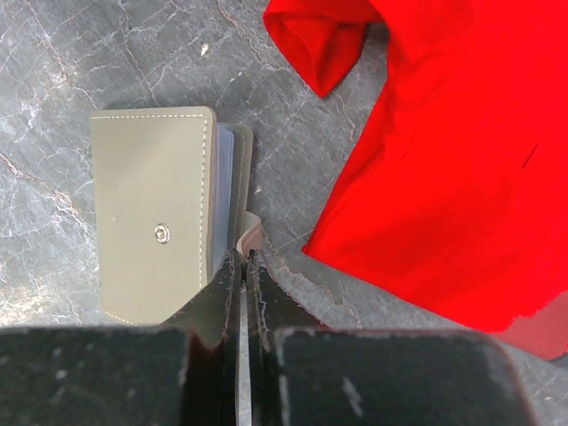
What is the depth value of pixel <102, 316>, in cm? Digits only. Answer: 21.0
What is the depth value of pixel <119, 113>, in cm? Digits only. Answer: 16.2
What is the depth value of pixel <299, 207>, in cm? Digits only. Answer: 20.0
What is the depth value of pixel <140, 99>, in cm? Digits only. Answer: 18.4
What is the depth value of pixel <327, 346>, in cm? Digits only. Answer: 3.3
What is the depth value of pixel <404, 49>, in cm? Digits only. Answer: 13.6
